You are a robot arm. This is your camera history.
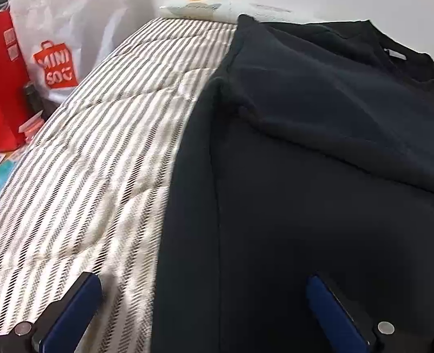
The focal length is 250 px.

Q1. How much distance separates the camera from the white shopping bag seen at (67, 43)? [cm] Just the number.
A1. 30.9

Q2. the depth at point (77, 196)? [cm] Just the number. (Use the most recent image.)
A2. 13.1

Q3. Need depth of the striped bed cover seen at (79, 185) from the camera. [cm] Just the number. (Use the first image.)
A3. 13.5

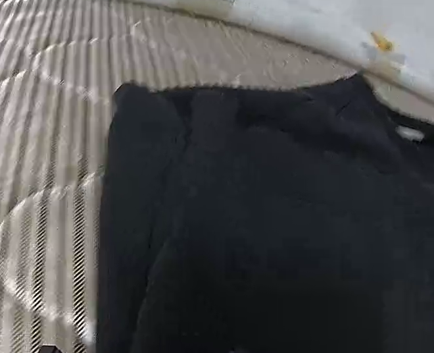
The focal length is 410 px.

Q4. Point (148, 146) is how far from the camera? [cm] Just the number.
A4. 18.6

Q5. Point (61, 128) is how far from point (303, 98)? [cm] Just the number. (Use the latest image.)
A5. 14.9

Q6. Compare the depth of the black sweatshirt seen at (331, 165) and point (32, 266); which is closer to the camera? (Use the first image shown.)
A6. point (32, 266)

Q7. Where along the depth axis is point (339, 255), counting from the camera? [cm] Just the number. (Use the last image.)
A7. 17.7

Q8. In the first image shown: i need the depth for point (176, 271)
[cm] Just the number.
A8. 10.0

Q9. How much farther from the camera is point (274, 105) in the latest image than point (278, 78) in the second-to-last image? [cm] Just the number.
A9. 6.5

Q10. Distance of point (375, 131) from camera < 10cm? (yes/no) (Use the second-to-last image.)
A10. no

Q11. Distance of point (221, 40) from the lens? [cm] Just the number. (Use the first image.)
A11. 30.0

